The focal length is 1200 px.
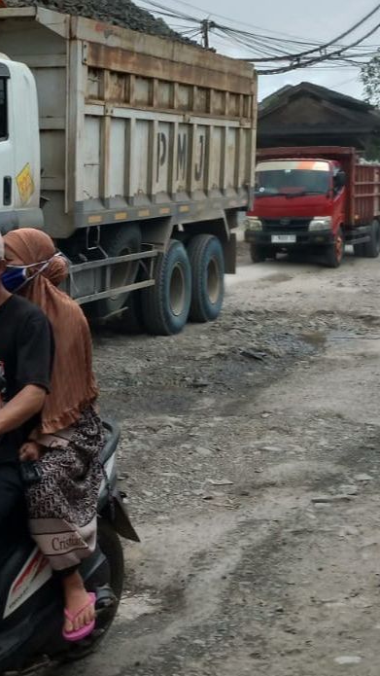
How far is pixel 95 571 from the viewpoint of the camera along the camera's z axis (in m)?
4.27

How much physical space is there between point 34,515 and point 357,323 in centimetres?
967

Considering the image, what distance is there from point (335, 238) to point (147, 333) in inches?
351

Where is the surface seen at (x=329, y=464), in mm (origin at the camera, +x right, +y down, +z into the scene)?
(827, 745, 7238)

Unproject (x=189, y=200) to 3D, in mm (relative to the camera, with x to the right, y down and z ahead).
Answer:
(-10, -1449, 12597)

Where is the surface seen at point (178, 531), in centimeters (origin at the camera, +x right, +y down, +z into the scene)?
(-6, 95, 597)

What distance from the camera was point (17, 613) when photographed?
3.83 metres

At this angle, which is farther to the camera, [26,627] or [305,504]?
[305,504]

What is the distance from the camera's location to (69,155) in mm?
9734

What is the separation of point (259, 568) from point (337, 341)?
261 inches

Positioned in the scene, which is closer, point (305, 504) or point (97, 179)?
point (305, 504)

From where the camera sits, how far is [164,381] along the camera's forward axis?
9679 millimetres

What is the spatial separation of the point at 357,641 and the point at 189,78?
28.4 ft

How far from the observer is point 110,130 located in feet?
34.2

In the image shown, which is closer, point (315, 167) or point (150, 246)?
point (150, 246)

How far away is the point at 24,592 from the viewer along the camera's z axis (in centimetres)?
384

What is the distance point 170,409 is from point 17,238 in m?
4.76

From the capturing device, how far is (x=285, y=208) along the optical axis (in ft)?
66.3

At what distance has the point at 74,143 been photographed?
972cm

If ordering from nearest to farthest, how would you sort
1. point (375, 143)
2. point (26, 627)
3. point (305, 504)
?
point (26, 627)
point (305, 504)
point (375, 143)

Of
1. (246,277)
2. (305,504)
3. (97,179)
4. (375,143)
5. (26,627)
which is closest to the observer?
(26,627)

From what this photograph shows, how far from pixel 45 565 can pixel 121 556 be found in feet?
2.36

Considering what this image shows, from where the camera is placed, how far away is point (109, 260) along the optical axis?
10617mm
